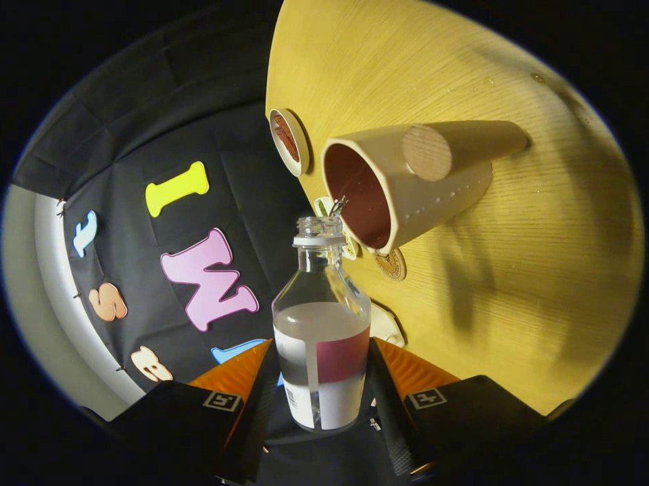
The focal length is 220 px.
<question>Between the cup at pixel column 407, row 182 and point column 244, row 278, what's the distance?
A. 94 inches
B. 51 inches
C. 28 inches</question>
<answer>C</answer>
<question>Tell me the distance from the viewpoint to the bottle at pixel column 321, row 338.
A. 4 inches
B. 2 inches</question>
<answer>A</answer>
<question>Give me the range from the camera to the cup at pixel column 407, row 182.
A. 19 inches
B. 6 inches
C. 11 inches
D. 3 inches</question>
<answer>D</answer>
